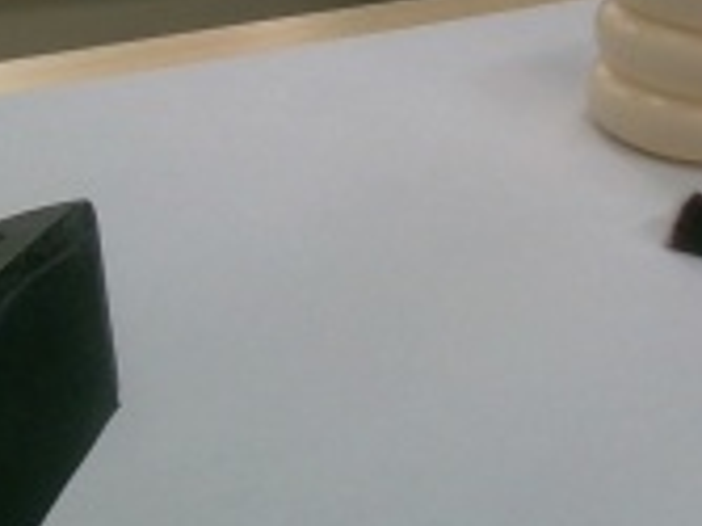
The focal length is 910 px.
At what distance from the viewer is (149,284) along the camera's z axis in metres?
0.322

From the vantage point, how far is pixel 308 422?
267 millimetres

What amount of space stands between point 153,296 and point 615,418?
0.510ft

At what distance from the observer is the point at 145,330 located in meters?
0.301

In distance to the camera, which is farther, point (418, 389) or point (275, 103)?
point (275, 103)

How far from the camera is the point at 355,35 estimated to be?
60.0 centimetres

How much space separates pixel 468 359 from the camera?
11.49 inches

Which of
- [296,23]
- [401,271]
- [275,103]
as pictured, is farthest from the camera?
[296,23]

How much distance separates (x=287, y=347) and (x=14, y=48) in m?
1.444

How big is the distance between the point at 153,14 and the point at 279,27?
45.78 inches

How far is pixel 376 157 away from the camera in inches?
16.19

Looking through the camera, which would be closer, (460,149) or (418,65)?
(460,149)

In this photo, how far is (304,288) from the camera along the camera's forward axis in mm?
322

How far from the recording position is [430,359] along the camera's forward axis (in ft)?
0.956

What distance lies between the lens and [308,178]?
39.1 cm

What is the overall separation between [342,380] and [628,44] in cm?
22.2

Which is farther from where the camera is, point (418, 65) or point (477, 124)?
point (418, 65)

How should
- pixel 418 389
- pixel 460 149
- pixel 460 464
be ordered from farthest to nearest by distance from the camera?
pixel 460 149 > pixel 418 389 > pixel 460 464

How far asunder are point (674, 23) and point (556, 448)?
21.7cm

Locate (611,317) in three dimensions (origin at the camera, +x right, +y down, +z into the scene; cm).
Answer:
(9.1, 1.9, 31.2)

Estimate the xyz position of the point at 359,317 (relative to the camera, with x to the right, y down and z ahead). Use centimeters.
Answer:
(0.4, 1.8, 30.9)

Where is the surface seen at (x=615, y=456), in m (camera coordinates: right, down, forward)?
(0.075, 0.055, 0.257)

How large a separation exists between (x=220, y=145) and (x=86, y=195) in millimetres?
68
